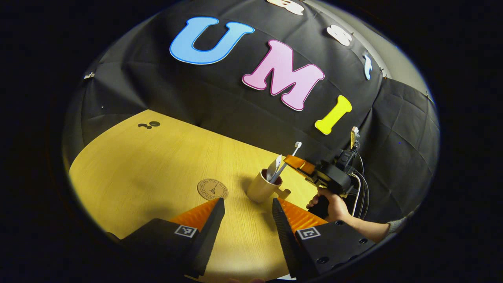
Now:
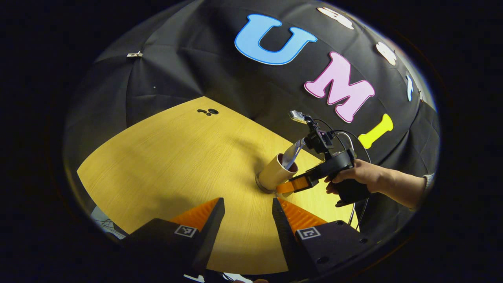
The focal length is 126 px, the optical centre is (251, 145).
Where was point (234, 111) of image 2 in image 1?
[178, 120]
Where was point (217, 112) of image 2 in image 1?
[158, 124]
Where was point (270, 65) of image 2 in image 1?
[204, 65]
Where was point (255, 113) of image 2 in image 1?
[199, 118]
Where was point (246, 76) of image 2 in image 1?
[182, 81]
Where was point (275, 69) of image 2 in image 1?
[210, 68]
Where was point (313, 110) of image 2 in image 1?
[257, 104]
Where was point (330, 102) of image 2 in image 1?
[274, 92]
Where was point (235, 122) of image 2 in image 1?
[178, 131]
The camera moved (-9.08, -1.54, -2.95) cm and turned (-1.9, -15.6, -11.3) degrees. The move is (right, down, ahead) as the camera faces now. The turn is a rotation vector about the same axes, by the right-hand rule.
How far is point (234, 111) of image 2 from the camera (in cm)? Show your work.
Match in image 1: (178, 120)
Lens distortion: too large to triangulate
Depth ≈ 68.9 cm
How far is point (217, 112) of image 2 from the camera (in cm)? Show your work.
Match in image 1: (158, 124)
Lens distortion: too large to triangulate
Depth ≈ 57.9 cm
